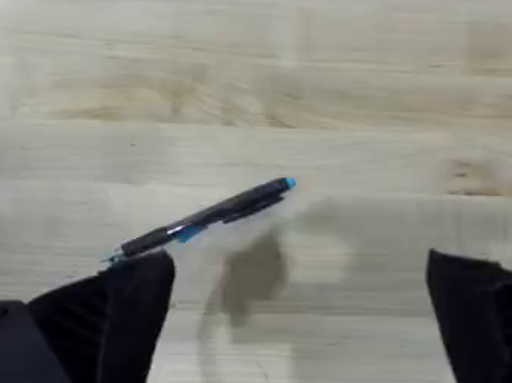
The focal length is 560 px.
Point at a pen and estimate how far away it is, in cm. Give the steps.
Pixel: (201, 222)
Edges: (108, 261), (294, 183)
Span in pixels = √((294 - 108)² + (261 - 183)²) = 202 px
Real span ≈ 14.6 cm
Depth = focal length · real span / span in pixels = 560 · 14.6 / 202 = 40.5 cm
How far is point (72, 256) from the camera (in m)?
0.41
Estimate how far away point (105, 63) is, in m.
0.41
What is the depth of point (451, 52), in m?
0.42
